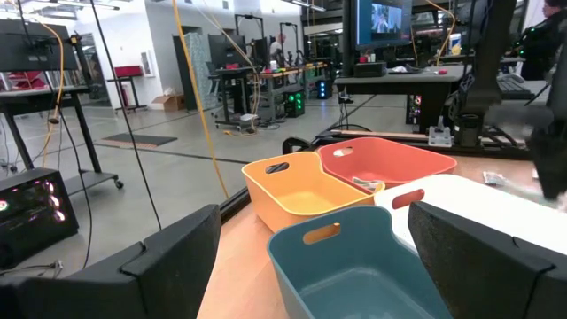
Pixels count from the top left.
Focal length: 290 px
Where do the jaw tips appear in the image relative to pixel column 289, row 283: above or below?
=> The jaw tips appear above pixel column 289, row 283 in the image.
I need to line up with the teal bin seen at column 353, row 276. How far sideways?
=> That's 0.068 metres right.
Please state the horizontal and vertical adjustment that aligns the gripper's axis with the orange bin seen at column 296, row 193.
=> Shift 0.008 metres right and 0.185 metres down.
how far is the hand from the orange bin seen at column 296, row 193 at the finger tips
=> approx 0.435 metres
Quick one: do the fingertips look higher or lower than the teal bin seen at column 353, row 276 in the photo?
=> In the photo, the fingertips appear higher than the teal bin seen at column 353, row 276.
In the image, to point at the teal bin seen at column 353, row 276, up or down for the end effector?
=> Down, toward the teal bin seen at column 353, row 276.
